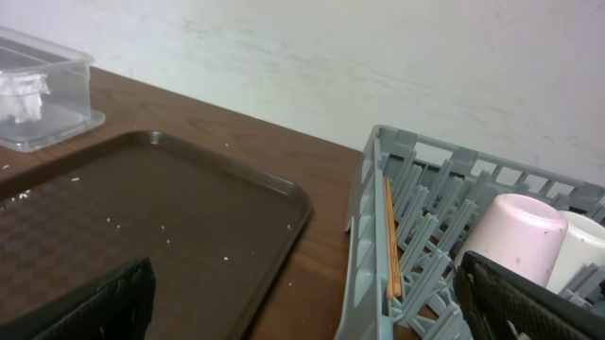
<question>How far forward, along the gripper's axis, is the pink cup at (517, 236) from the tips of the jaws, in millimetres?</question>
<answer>140</answer>
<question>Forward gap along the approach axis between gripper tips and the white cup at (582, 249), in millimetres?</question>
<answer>165</answer>
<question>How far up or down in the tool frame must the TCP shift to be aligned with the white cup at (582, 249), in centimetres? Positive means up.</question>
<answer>-12.2</answer>
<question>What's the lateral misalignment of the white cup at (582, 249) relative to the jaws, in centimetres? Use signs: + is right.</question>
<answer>27.2</answer>
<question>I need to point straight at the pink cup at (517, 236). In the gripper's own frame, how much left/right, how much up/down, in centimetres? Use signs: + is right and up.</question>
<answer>(18.3, -8.8)</answer>
